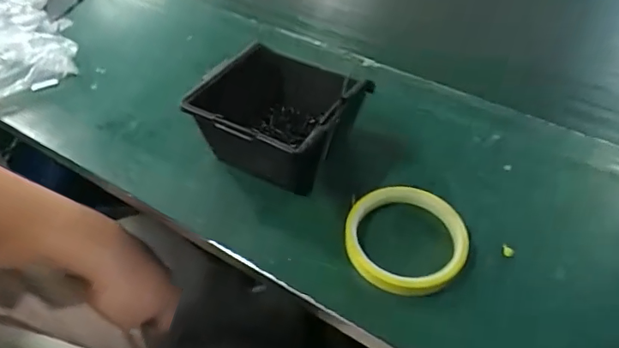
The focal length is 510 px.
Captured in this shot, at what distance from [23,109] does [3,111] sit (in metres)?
0.02

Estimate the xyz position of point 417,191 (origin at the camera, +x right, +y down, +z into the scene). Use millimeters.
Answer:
(87, 14, 402)

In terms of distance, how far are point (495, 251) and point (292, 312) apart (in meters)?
0.46

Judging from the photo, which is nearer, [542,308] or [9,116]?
[542,308]

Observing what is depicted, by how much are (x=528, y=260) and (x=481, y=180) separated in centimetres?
7.7

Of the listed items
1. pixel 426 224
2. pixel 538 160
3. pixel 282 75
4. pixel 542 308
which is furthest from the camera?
pixel 282 75

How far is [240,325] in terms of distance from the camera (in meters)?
0.80

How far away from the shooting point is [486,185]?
0.42m

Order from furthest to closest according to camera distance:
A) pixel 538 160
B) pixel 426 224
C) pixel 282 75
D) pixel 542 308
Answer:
pixel 282 75, pixel 538 160, pixel 426 224, pixel 542 308

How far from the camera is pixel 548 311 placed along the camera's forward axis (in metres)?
0.35

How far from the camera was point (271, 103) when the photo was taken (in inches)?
18.91

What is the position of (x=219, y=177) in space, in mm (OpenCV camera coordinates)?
(-78, 3, 436)

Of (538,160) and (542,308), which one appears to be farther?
(538,160)

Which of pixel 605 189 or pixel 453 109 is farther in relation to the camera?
pixel 453 109

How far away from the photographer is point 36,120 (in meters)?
0.50

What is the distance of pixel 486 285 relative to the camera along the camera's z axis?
0.36m

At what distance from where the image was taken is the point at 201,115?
1.302 ft

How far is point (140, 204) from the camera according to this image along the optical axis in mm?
424

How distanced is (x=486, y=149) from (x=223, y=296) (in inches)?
19.47

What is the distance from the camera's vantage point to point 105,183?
0.44m

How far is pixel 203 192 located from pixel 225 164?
0.04 m

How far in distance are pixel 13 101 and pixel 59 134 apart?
81 millimetres

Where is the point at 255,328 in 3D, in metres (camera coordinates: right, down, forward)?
(-0.086, 0.243, 0.790)
